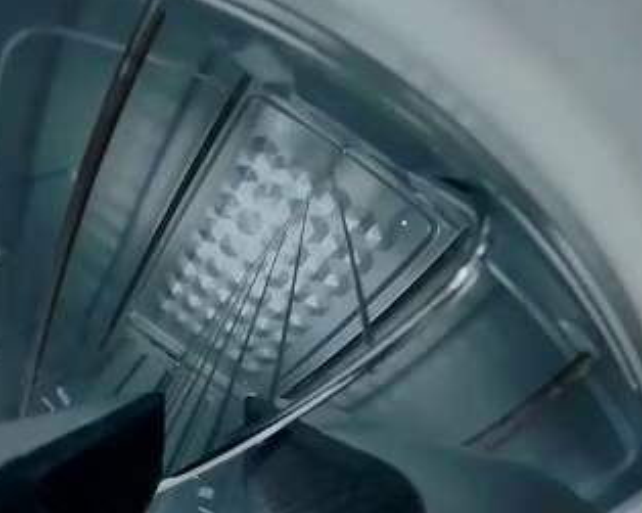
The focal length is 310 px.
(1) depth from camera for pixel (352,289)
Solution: Depth: 302 millimetres.
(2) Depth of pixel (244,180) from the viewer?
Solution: Somewhere near 260 millimetres.
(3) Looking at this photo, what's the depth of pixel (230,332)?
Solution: Roughly 328 millimetres.
